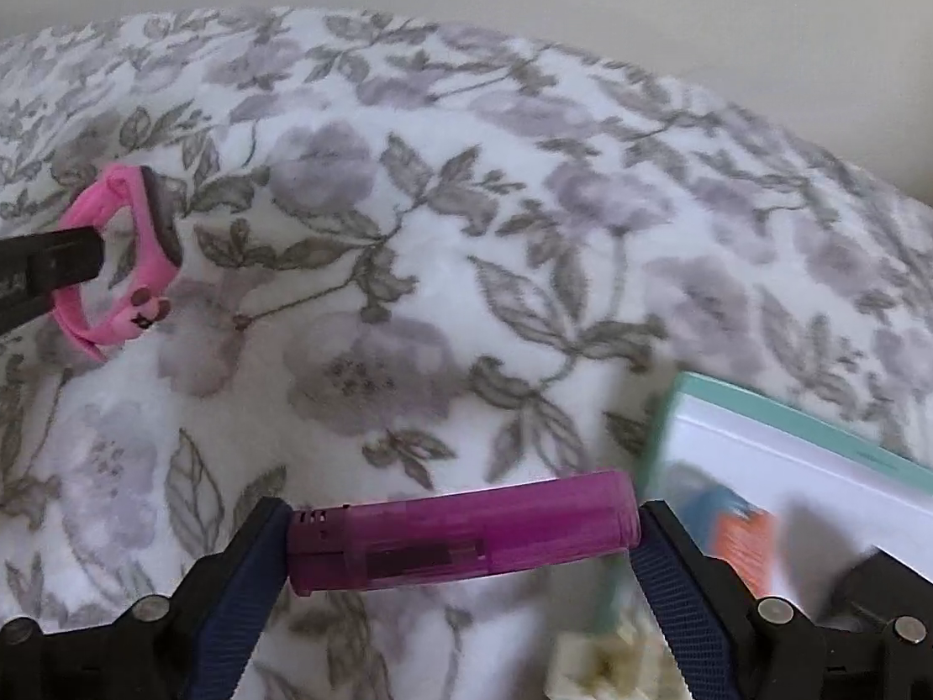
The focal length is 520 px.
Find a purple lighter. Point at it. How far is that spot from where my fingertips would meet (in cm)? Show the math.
Where the fingertips would meet: pixel (461, 506), depth ~ 12.9 cm
Purple lighter: pixel (436, 539), depth ~ 10.7 cm
Ahead = object depth - fingertip depth = 10.7 - 12.9 = -2.2 cm
Right of the fingertips ~ -0.5 cm
Down from the fingertips ~ 0.1 cm
Total distance = sqrt(ahead**2 + right**2 + down**2) = sqrt((-2.2)**2 + (-0.5)**2 + 0.1**2) = 2.3 cm
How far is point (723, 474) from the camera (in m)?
0.193
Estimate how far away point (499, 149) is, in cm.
26.5
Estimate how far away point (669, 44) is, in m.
0.304
